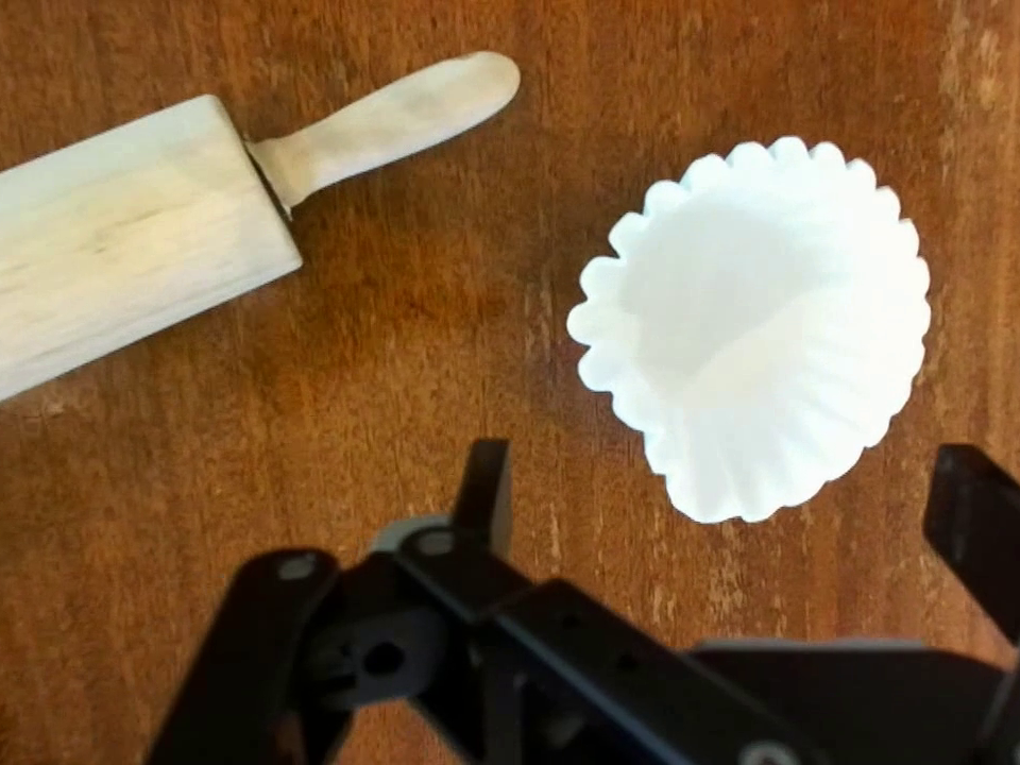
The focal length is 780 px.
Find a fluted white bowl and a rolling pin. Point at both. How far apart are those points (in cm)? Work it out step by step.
Fluted white bowl: pixel (755, 330), depth ≈ 33.3 cm
Rolling pin: pixel (86, 249), depth ≈ 21.0 cm
Difference across the image ≈ 21.0 cm
Depth difference = 33.3 − 21.0 = 12.3 cm
Total distance = √(difference across the image² + depth difference²) = √(21.0² + 12.3²) = 24.3 cm
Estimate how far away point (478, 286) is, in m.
0.304
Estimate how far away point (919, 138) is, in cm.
35.6
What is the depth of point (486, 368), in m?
0.311
